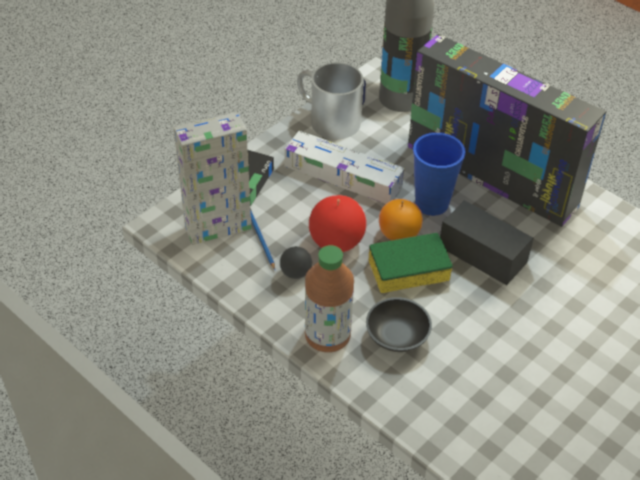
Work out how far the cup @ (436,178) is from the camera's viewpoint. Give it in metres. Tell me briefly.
It's 1.5 meters away.
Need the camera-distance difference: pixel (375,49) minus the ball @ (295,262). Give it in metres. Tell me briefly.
Just about 1.5 meters.
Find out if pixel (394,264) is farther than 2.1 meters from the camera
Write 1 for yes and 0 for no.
0
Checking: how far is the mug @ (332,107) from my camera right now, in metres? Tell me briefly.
Approximately 1.6 meters.
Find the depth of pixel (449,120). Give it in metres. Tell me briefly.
Somewhere near 1.6 meters.
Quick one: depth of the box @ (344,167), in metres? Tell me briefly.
Depth: 1.6 meters.
